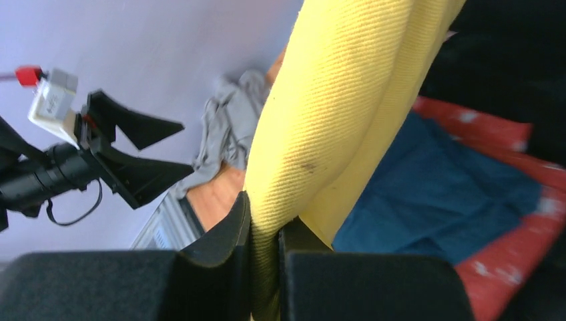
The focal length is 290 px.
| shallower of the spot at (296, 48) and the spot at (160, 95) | spot at (296, 48) |
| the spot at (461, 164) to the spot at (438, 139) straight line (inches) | 1.7 |
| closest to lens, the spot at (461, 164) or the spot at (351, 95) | spot at (351, 95) |
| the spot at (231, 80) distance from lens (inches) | 28.9 |
